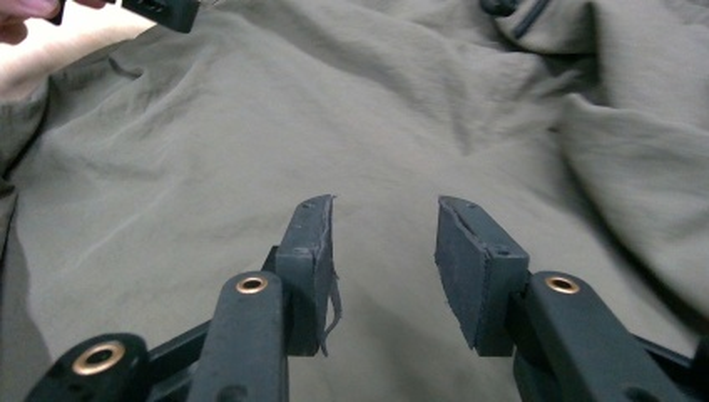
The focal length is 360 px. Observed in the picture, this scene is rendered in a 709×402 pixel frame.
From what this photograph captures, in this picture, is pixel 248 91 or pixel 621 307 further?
pixel 248 91

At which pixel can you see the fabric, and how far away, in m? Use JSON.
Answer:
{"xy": [251, 126], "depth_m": 0.207}

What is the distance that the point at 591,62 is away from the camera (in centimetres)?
20.0

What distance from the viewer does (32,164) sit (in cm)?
21.0

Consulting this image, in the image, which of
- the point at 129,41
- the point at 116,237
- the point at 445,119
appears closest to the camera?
the point at 116,237

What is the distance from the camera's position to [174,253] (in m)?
0.161

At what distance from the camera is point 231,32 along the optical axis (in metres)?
0.270

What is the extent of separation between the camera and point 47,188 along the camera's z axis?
0.195m

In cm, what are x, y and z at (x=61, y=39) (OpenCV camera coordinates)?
(-23.2, -12.7, 28.6)

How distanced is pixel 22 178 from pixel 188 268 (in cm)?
13.3

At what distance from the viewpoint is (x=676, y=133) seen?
0.137 metres

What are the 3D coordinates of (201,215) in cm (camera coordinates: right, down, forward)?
(-7.2, 0.7, 17.2)

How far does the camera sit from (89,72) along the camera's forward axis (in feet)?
0.837

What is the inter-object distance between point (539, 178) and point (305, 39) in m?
0.181

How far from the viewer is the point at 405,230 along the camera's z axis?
15.7cm

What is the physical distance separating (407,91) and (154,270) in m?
0.160

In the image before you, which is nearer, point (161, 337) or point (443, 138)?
point (161, 337)

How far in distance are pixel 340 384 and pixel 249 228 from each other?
0.077 meters
